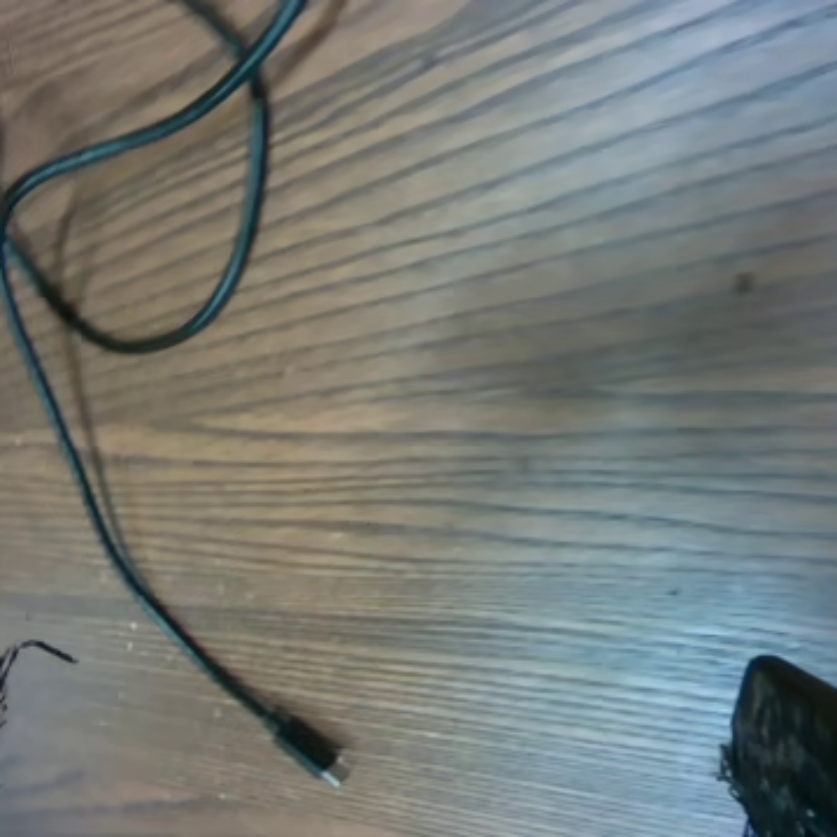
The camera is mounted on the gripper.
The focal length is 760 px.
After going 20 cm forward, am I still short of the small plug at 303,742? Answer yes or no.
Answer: No
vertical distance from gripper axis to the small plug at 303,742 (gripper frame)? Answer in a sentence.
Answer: Looking through the wrist camera, the vertical separation between the gripper's forward line and the small plug at 303,742 is 15.5 cm down.
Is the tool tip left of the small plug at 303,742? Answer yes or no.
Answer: No
